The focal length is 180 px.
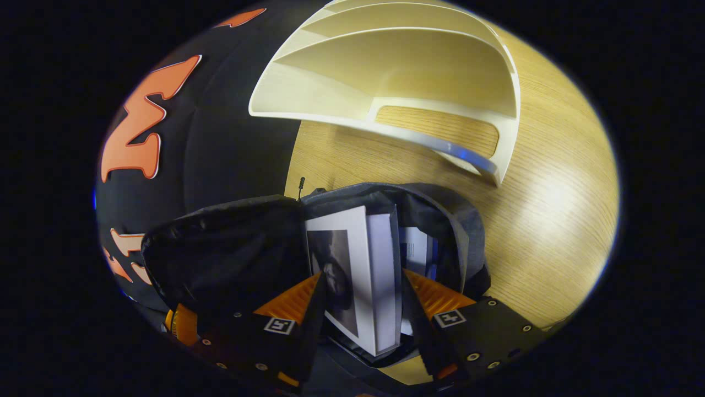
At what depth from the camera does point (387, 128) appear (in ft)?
0.218

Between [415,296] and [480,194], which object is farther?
[480,194]

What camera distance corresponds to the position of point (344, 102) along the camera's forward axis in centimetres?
20.2

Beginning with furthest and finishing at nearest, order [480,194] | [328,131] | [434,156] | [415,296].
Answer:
[328,131] → [434,156] → [480,194] → [415,296]

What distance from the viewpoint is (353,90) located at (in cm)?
20.0

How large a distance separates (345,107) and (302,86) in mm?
69

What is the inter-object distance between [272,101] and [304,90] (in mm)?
43

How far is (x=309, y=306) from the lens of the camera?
0.084m

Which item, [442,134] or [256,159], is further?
[256,159]

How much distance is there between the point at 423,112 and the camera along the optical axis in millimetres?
178

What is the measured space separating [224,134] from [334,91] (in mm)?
334

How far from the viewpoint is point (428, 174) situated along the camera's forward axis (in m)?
0.196

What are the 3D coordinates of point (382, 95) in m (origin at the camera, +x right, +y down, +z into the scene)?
(0.042, -0.178, 0.209)

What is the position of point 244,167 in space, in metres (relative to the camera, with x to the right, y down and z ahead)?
(-0.321, -0.117, 0.432)

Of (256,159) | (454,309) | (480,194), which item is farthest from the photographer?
(256,159)

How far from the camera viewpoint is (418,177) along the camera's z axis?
8.08 inches

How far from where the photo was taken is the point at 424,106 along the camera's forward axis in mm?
175

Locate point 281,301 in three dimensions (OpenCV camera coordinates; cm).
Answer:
(-4.5, 6.9, 8.6)

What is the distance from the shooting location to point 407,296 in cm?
10.1

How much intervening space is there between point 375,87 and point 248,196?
475 mm

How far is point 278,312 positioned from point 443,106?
26.1cm

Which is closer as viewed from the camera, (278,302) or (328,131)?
(278,302)
